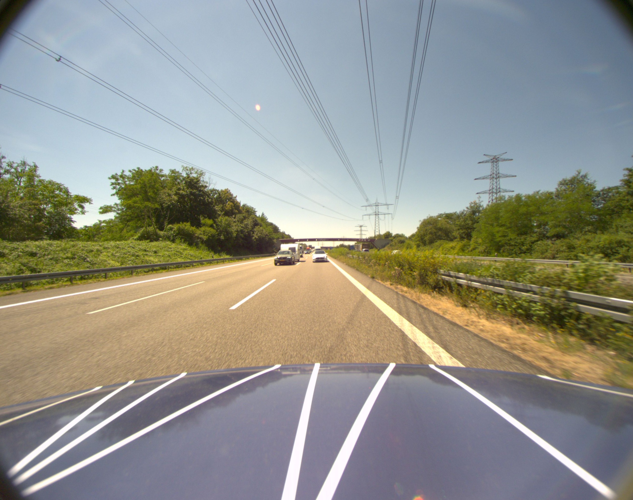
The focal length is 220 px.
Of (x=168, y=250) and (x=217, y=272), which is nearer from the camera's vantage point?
(x=217, y=272)

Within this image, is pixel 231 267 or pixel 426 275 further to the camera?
pixel 231 267

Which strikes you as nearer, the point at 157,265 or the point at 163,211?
the point at 157,265

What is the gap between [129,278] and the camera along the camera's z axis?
15199mm

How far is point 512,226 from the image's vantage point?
31409mm

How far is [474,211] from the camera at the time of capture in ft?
139

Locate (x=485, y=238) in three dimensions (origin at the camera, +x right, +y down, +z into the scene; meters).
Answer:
(24.99, -2.15, 33.06)

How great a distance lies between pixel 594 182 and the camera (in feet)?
87.7

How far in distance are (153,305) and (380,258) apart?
11.6 meters

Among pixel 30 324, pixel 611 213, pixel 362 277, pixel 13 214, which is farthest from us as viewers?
pixel 611 213

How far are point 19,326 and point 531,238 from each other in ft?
135

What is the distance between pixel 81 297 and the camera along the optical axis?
29.5 feet

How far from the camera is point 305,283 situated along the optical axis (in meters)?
11.0

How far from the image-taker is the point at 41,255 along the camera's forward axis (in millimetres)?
14776

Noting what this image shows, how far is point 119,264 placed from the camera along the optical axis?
718 inches

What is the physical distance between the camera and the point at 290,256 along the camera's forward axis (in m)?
23.5

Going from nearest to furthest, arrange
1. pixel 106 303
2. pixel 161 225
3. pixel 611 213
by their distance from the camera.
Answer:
pixel 106 303 → pixel 611 213 → pixel 161 225

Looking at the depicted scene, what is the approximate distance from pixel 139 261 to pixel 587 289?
1062 inches

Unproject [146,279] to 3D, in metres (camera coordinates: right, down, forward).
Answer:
(-11.27, 1.78, 14.66)

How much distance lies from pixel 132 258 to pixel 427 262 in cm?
2426

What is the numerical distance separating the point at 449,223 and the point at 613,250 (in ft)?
181

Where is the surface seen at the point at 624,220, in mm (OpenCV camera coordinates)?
(30260, -3168, 21927)

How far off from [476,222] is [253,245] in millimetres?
52836
